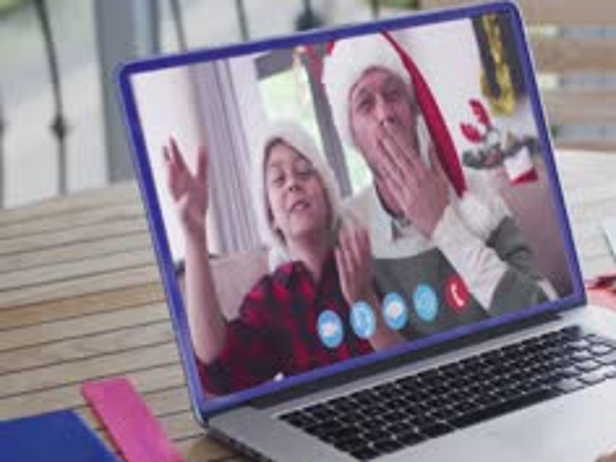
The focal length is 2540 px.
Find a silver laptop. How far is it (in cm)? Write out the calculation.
Position in the image: (437, 301)
Edge pixels: (139, 61), (604, 452)
Size in the image = sqrt((604 - 139)^2 + (452 - 61)^2) = 608 px
True size: about 40.2 cm
Distance from the camera = focal length * true size / size in the image = 2540 * 40.2 / 608 = 167.9 cm
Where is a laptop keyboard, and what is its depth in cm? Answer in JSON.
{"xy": [465, 392], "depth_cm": 166.4}
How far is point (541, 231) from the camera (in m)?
1.805
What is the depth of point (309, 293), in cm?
167.5
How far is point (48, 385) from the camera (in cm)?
173.2
